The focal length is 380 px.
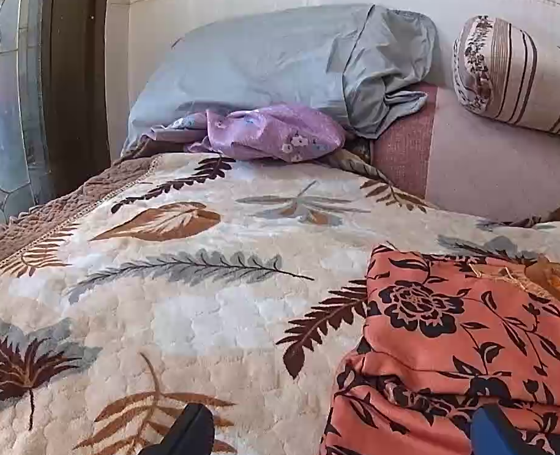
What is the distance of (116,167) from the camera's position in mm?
700

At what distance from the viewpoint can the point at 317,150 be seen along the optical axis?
1.961ft

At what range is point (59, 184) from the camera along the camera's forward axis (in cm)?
95.0

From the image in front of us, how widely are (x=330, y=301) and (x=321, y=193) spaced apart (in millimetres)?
267

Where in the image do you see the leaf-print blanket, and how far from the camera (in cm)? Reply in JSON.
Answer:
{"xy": [108, 314], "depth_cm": 29.6}

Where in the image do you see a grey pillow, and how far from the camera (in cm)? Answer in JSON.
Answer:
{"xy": [281, 64], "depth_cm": 69.5}

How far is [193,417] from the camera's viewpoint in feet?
0.314

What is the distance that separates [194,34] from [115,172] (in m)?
0.460

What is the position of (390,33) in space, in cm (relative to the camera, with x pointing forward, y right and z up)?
(70.1, 20.9, 42.3)

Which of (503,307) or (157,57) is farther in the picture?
(157,57)

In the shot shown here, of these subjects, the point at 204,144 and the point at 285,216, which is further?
the point at 204,144

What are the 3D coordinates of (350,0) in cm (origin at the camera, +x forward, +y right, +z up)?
(79.5, 14.4, 56.8)

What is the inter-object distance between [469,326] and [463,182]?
1.269 ft

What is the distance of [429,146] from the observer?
0.588 meters

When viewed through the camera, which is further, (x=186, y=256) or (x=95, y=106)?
(x=95, y=106)

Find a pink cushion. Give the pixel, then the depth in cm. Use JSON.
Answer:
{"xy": [545, 172], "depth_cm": 51.3}

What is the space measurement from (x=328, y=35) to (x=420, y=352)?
0.680m

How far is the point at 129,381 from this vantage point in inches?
8.77

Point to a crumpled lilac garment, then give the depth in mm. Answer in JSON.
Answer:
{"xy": [273, 129], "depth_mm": 581}

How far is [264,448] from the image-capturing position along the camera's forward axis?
0.601ft

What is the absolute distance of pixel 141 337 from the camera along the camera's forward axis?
26.9 cm
